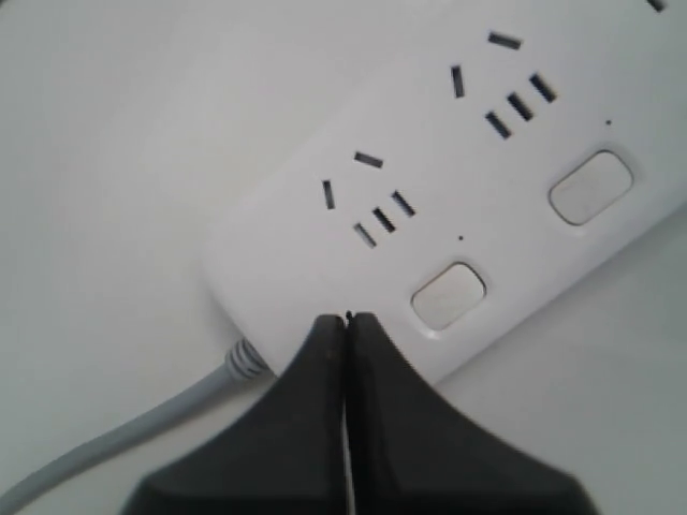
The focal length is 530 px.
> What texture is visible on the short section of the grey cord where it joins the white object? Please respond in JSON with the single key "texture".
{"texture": "ridged"}
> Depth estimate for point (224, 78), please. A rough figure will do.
Close to 159 millimetres.
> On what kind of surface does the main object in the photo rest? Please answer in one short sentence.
It rests on a plain, pale surface.
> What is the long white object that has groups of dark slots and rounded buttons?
A power strip
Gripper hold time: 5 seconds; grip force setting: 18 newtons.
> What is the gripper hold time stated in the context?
5 seconds
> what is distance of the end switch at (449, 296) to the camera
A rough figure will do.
About 127 millimetres.
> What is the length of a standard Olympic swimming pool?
50 metres
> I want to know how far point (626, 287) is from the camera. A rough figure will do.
The camera is 145 millimetres from point (626, 287).
